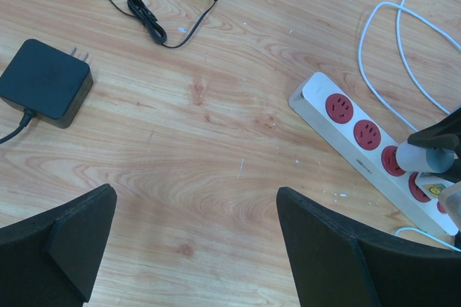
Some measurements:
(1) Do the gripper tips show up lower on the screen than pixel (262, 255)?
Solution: no
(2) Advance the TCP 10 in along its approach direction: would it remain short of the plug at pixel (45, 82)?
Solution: no
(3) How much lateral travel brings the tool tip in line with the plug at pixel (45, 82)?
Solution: left by 13.8 cm
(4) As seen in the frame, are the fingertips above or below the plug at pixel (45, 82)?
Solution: below
